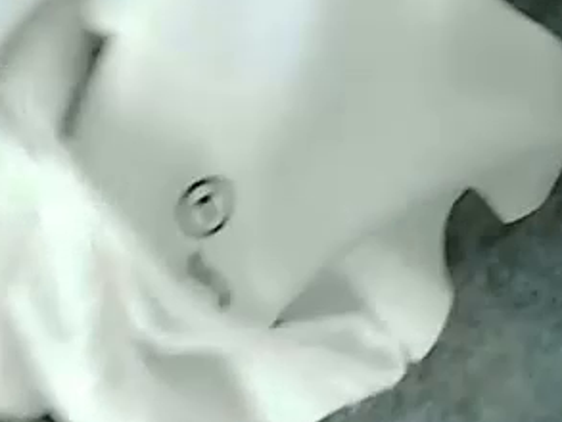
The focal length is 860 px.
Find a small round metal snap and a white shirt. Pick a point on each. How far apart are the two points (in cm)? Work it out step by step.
Small round metal snap: at (204, 208), depth ≈ 16.9 cm
White shirt: at (317, 79), depth ≈ 14.3 cm
Gap across the image ≈ 2.4 cm
Depth gap = 16.9 - 14.3 = 2.6 cm
Distance = √(gap across the image² + depth gap²) = √(2.4² + 2.6²) = 3.5 cm
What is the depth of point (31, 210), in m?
0.147
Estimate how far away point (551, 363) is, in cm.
18.7
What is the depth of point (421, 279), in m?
0.175
